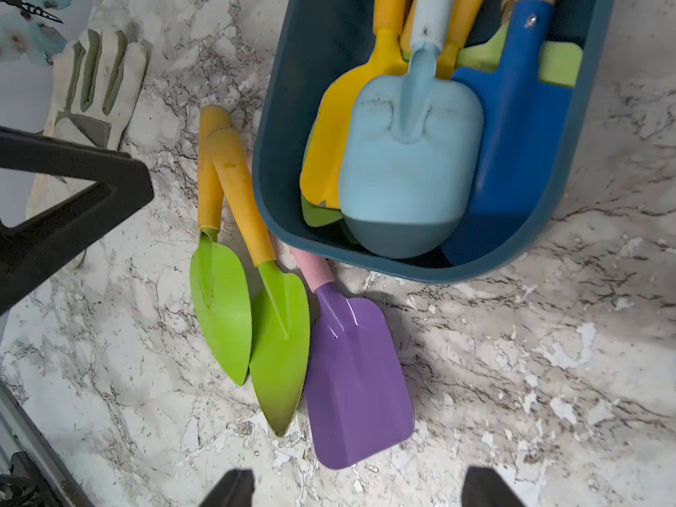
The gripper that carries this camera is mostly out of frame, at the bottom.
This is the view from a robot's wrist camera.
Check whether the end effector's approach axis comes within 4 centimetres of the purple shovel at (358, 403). Nope.
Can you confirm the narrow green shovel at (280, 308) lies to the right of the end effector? Nope.
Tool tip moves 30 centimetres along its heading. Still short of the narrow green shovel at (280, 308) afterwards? Nope.
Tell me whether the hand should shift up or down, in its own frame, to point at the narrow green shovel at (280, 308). Down.
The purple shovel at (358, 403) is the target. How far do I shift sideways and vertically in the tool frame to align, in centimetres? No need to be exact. 1 centimetre right and 9 centimetres down.
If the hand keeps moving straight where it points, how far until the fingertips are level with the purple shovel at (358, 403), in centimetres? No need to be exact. 12 centimetres.
